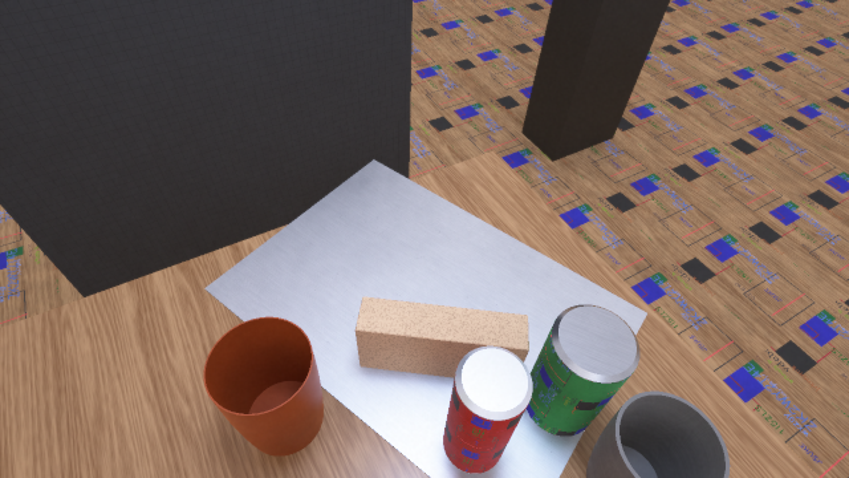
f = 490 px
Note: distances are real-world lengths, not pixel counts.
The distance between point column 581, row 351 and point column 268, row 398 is 28.3 centimeters.
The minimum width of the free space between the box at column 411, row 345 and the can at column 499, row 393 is 3.2 centimeters.
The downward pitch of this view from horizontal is 50°.
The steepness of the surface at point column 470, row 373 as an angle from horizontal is 1°.
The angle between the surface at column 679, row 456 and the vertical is 5°.
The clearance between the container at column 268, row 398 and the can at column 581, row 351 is 18.0 centimeters.
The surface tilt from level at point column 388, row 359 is 90°.
